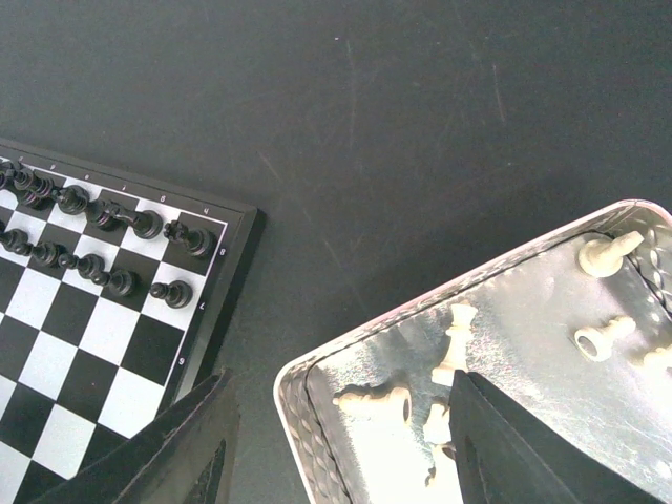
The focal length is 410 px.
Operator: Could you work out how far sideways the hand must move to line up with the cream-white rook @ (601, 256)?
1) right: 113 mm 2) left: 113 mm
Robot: 1
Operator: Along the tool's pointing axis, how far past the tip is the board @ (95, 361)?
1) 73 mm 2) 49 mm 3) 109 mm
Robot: 3
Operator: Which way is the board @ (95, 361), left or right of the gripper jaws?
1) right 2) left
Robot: 2
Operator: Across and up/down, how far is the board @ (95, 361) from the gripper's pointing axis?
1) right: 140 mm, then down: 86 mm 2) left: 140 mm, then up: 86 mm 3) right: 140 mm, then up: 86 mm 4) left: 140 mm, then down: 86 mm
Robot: 4
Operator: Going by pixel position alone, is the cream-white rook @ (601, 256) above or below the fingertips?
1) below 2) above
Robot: 2
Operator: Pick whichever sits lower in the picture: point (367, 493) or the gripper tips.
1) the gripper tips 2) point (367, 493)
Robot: 2
